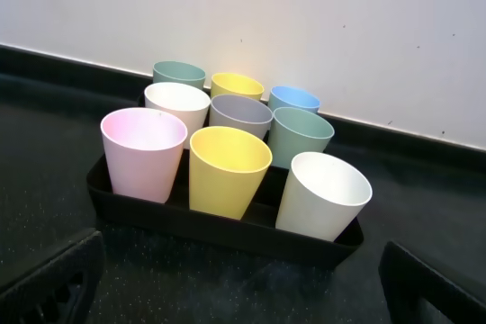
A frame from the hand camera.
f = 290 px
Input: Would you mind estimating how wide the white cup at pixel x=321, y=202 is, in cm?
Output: 6.6 cm
